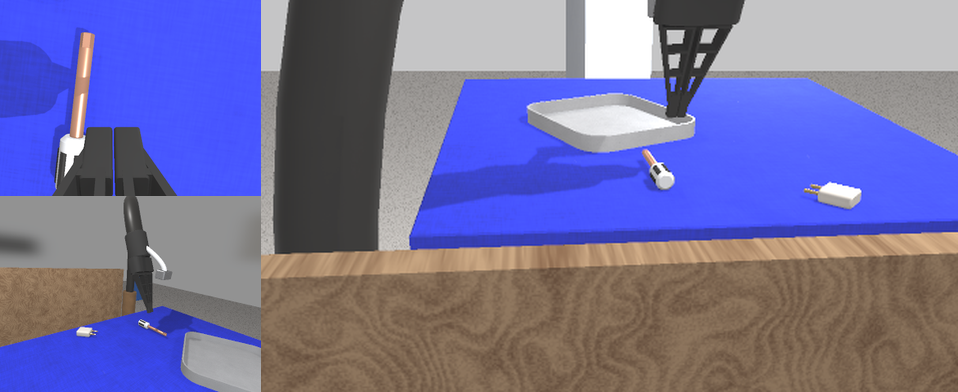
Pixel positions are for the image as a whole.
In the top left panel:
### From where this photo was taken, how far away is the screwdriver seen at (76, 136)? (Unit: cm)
16.4 cm

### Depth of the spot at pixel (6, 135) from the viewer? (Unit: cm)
17.6 cm

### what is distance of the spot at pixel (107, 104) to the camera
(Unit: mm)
180 mm

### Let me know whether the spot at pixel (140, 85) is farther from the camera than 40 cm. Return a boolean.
false

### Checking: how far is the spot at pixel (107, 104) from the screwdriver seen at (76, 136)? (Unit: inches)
1.3 in

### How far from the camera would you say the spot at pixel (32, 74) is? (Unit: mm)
173 mm

